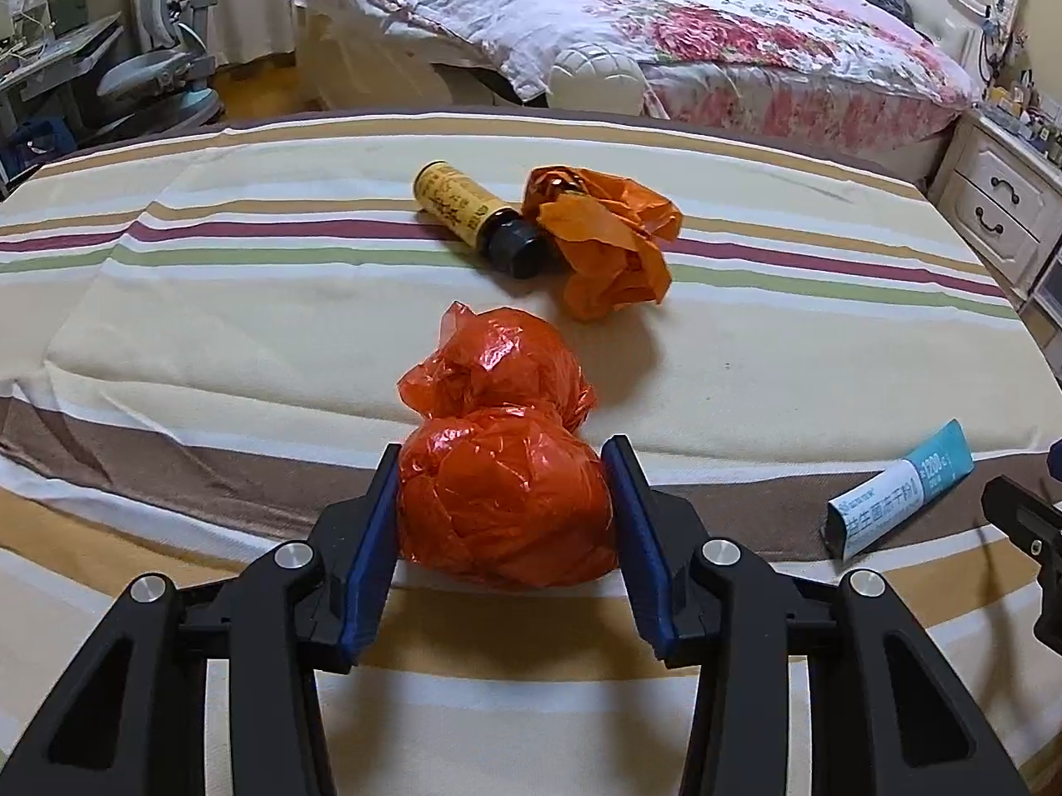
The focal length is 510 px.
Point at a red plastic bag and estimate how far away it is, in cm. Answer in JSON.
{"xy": [500, 501], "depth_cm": 9.7}
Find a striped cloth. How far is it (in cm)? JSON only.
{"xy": [157, 362], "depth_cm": 16.4}
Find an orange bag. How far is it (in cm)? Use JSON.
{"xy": [607, 222], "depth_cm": 14.6}
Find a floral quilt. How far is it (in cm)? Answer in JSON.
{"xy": [737, 46], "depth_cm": 55.9}
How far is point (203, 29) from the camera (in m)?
1.52
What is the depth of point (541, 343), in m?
0.13
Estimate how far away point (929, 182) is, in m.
1.26
